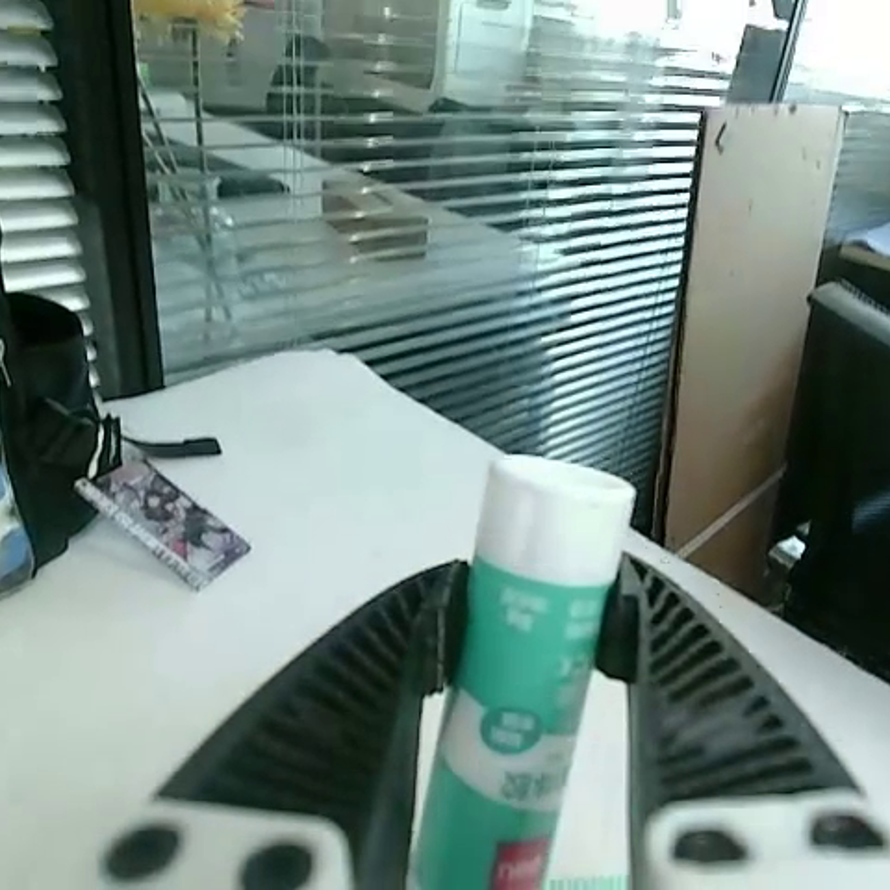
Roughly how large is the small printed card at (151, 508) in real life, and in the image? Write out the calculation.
Real size ≈ 9.8 cm
Endpoints: (108, 473), (224, 568)
Apparent size = sqrt((224 - 108)^2 + (568 - 473)^2) = 150 px
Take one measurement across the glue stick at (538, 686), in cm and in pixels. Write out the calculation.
Real size ≈ 2.0 cm
Endpoints: (459, 669), (584, 697)
Apparent size = sqrt((584 - 459)^2 + (697 - 669)^2) = 128 px
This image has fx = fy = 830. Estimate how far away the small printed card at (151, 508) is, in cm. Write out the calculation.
Distance from the camera = focal length * real size / apparent size = 830 * 9.8 / 150 = 54.2 cm
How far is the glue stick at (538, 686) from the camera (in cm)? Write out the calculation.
Distance from the camera = focal length * real size / apparent size = 830 * 2.0 / 128 = 13.0 cm
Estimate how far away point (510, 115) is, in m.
0.920
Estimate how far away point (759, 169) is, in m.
1.044
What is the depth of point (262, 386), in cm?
74.0
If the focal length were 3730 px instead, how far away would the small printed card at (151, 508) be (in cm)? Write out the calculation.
Distance from the camera = focal length * real size / apparent size = 3730 * 9.8 / 150 = 243.7 cm
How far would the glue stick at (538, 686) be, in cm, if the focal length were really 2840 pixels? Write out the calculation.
Distance from the camera = focal length * real size / apparent size = 2840 * 2.0 / 128 = 44.4 cm
